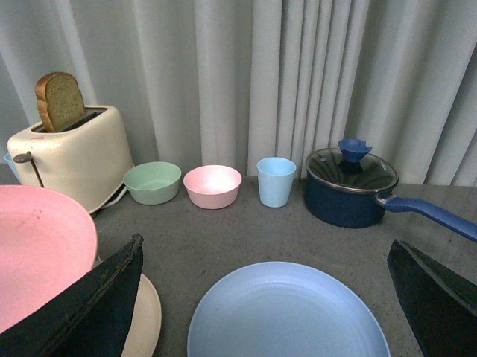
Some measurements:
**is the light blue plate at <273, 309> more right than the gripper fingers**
Yes

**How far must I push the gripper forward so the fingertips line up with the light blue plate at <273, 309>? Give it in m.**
0.178 metres

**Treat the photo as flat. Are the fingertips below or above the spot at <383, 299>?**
Above

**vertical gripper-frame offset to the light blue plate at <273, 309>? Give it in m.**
0.270 metres down

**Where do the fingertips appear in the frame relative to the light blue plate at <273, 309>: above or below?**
Above

